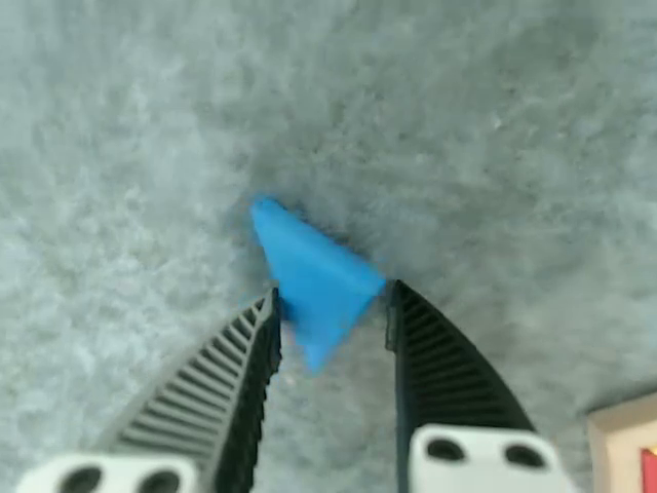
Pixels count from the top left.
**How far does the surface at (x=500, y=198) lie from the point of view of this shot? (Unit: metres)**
0.115 metres.

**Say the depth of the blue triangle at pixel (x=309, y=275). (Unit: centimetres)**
11.0 centimetres.

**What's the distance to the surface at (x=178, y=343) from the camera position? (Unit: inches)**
4.9 inches.

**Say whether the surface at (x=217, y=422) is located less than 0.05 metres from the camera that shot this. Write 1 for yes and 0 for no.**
0

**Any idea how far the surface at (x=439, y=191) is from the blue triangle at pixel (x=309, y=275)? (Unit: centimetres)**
3.8 centimetres.

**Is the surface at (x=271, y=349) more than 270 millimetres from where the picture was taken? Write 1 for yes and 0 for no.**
0

